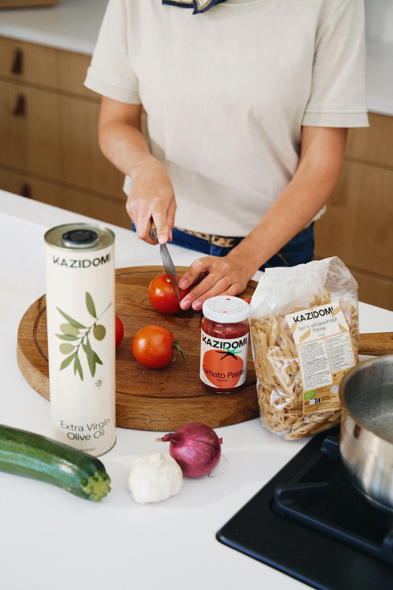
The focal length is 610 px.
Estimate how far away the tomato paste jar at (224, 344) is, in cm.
80.8
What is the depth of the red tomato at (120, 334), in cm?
94.2
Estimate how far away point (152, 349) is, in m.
0.893
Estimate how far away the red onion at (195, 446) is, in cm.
71.2
